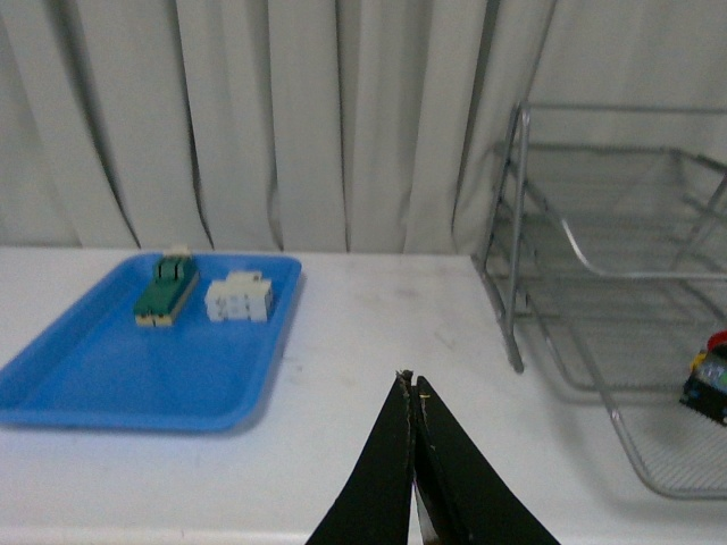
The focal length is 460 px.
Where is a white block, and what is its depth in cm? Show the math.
Location: (239, 299)
Opposite edges: (206, 296), (272, 296)
Size in pixels = 272 - 206 = 66 px
Actual size ≈ 8.2 cm
Depth = focal length · actual size / size in pixels = 460 · 8.2 / 66 = 57.2 cm
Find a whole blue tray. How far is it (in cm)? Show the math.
Location: (102, 375)
Opposite edges: (34, 339), (281, 344)
Size in pixels = √((281 - 34)² + (344 - 339)²) = 247 px
Actual size ≈ 28.3 cm
Depth = focal length · actual size / size in pixels = 460 · 28.3 / 247 = 52.7 cm
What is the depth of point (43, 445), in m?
0.418
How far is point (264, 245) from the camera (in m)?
0.751
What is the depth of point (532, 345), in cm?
54.7
